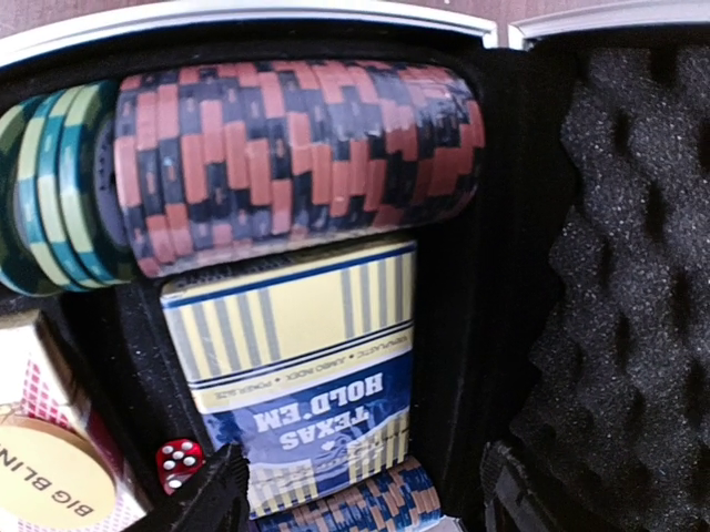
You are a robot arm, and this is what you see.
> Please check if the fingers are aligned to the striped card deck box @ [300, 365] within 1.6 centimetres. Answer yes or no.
no
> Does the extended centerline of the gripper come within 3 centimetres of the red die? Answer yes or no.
no
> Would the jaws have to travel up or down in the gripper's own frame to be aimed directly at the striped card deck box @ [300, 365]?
up
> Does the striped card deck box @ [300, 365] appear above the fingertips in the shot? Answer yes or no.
yes
